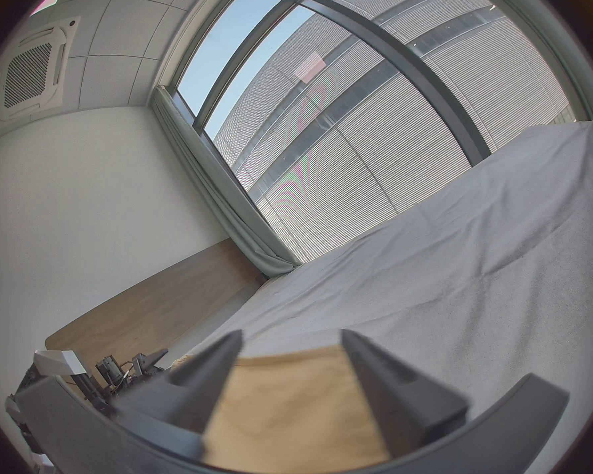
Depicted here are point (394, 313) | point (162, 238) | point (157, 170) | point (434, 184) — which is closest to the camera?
point (394, 313)

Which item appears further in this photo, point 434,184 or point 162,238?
point 162,238

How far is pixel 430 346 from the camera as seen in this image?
0.511 ft

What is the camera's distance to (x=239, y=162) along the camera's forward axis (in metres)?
1.358

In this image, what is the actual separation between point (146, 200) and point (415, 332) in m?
1.560

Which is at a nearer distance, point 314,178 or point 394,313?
point 394,313

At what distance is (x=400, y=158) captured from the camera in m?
0.816

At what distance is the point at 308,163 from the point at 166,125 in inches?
59.03

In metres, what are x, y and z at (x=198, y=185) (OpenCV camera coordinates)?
(-0.801, -0.428, 1.258)

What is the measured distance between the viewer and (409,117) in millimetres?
721

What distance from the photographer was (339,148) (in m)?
0.945

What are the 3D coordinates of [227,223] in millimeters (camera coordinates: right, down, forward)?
(-520, -108, 1249)

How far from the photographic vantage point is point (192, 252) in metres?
1.108

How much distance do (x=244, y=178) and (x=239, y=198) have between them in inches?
10.55

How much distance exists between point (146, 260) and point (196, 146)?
3.128 feet

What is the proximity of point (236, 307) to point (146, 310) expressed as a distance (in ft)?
1.885

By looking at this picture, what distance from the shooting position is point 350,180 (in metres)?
0.974

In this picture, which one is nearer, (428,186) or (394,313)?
(394,313)

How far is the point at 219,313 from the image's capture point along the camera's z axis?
38.98 inches

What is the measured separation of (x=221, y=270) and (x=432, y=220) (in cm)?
123.5

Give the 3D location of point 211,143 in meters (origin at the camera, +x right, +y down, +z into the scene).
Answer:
(-0.775, -0.875, 1.376)

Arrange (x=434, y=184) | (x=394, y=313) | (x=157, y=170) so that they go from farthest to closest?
(x=157, y=170), (x=434, y=184), (x=394, y=313)

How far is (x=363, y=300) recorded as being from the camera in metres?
0.356
